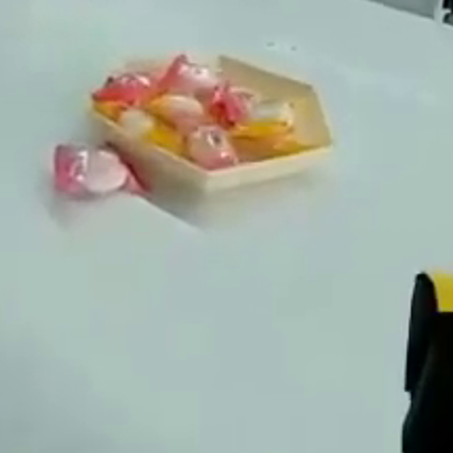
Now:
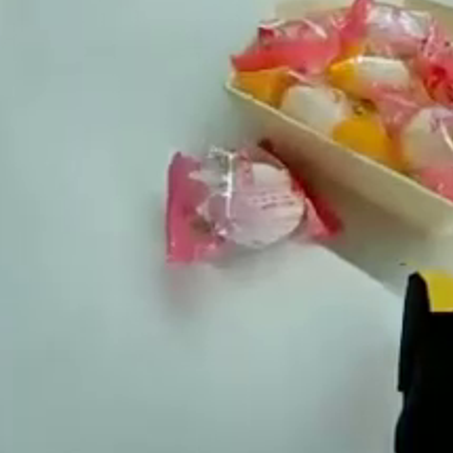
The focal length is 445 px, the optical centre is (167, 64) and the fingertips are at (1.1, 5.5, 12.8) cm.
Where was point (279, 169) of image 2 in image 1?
[114, 154]
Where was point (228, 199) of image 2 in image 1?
[85, 164]
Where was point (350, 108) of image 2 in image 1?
[158, 124]
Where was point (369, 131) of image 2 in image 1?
[170, 137]
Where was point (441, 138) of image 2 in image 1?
[207, 141]
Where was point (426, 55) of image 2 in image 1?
[215, 96]
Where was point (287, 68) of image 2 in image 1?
[122, 101]
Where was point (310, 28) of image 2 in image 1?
[137, 79]
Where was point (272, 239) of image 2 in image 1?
[109, 189]
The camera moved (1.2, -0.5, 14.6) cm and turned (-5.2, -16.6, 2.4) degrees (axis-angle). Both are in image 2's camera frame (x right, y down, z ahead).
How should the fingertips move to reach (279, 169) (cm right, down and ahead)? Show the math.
Match in image 1: (114, 154)
Lens distortion: small
Corrected for the turn = (114, 154) rotated by (5.2, 16.6, -2.4) degrees = (247, 112)
Shift in y = 112 - 169 = -57 px
Pixels from centre = 112 - 64 = 48 px
Depth = (focal length * move down - pixels from centre * move ahead) / shift = (445 * (-0.5) - 48 * 14.6) / (-57) = (-222.5 - 700.8) / (-57) = -923.3 / (-57) = 16.2 cm
Right of the camera ~ 4.3 cm
Down from the camera ~ 4.0 cm
Offset = (right, down, depth) - fingertips = (4.3, 4.0, 16.2) - (1.1, 5.5, 12.8) = (3.2, -1.5, 3.4) cm
Is that point where the fingertips would close? no
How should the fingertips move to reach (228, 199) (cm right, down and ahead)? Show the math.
Match in image 1: (85, 164)
Lens distortion: small
Corrected for the turn = (85, 164) rotated by (5.2, 16.6, -2.4) degrees = (219, 122)
Shift in y = 122 - 199 = -77 px
Pixels from centre = 122 - 64 = 58 px
Depth = (focal length * move down - pixels from centre * move ahead) / shift = (445 * (-0.5) - 58 * 14.6) / (-77) = (-222.5 - 846.8) / (-77) = -1069.3 / (-77) = 13.9 cm
Right of the camera ~ 2.0 cm
Down from the camera ~ 4.4 cm
Offset = (right, down, depth) - fingertips = (2.0, 4.4, 13.9) - (1.1, 5.5, 12.8) = (0.9, -1.1, 1.1) cm
Is that point where the fingertips would close? maybe
